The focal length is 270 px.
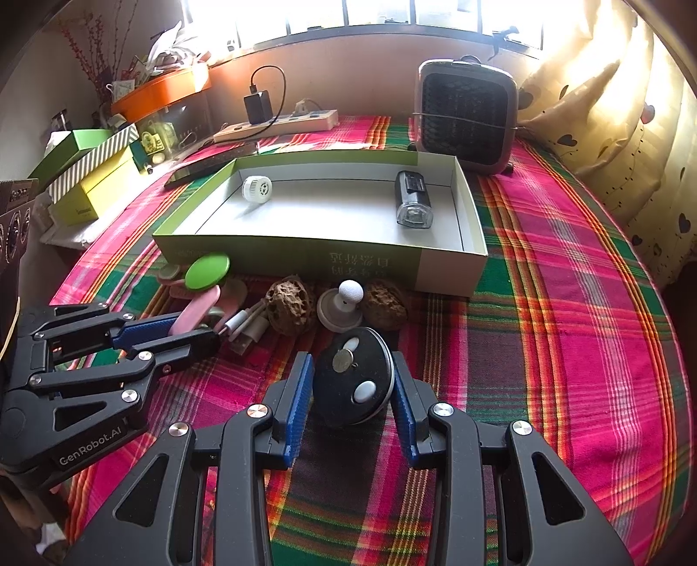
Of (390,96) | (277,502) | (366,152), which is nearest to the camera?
(277,502)

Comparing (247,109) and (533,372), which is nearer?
(533,372)

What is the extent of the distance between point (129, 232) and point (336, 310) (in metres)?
0.329

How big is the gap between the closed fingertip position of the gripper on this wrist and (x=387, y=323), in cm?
2.9

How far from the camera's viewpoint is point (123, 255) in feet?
0.767

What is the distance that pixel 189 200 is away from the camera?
8.14 inches

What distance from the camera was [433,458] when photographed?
6.5cm

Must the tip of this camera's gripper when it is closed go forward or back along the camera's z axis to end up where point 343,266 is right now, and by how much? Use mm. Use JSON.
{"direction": "forward", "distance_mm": 27}

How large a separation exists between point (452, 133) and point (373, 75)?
34.2 cm

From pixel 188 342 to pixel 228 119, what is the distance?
27.40 inches

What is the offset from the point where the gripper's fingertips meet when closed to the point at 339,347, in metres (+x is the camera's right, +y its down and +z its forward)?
(-0.004, -0.012, -0.013)

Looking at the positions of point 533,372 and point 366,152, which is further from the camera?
point 366,152

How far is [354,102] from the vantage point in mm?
480

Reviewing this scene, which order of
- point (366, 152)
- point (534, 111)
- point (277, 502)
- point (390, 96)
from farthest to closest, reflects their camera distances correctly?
point (390, 96) > point (534, 111) > point (366, 152) > point (277, 502)

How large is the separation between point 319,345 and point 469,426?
0.306ft

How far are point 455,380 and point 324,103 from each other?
0.609 metres

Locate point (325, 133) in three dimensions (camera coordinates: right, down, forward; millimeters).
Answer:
(-37, -273, 402)

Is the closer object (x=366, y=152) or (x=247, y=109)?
(x=366, y=152)

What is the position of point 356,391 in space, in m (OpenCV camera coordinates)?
(0.004, 0.038, 0.099)

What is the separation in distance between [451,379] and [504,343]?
0.041 m

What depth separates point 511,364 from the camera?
124mm

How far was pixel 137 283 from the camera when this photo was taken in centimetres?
19.6

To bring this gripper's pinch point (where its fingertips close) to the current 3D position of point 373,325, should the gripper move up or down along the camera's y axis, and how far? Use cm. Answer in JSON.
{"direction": "up", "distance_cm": 1.9}

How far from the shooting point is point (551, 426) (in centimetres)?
9.7

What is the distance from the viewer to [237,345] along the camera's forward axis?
0.466ft

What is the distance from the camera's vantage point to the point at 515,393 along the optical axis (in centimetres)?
11.3

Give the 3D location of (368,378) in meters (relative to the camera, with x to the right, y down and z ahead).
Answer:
(0.008, 0.033, 0.099)
